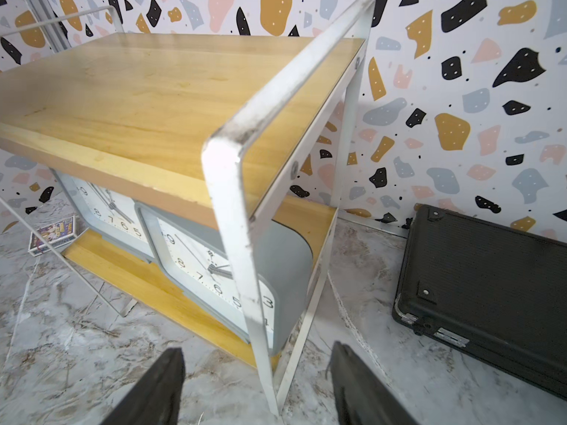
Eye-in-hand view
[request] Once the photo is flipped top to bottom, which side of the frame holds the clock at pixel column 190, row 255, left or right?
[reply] left
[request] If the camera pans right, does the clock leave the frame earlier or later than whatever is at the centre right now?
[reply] earlier
